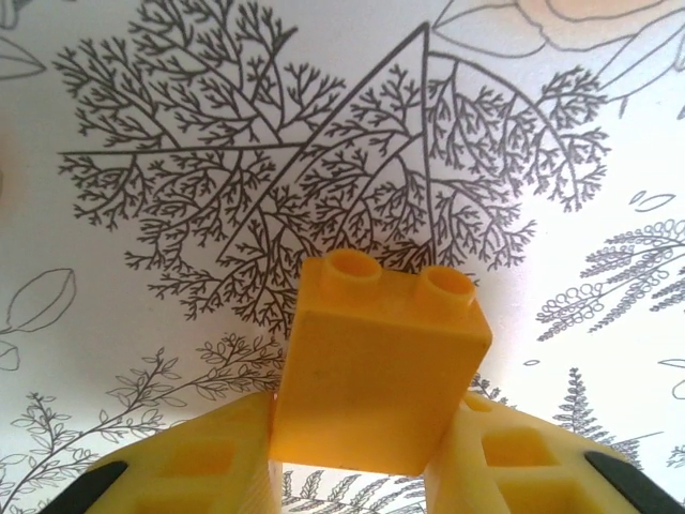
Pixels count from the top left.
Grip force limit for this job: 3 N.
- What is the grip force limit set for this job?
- 3 N
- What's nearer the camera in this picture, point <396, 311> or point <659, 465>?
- Point <396, 311>.
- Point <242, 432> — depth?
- 0.072m.
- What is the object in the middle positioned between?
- two yellow gripper fingers
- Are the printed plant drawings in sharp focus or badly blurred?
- fairly sharp focus
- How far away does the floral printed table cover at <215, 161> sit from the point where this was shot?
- 0.065m.
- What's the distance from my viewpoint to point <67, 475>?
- 0.107m.
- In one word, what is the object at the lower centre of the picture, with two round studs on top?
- block
